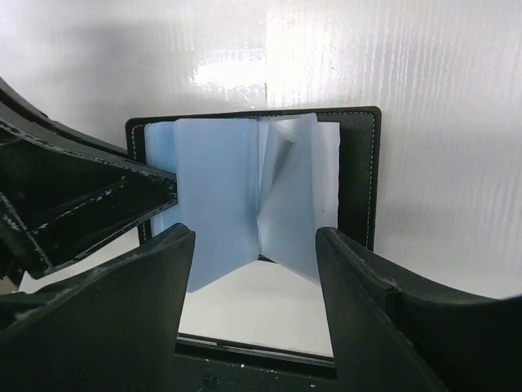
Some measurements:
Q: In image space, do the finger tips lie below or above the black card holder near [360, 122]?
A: below
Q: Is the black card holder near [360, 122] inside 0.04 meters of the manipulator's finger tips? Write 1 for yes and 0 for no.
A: 0
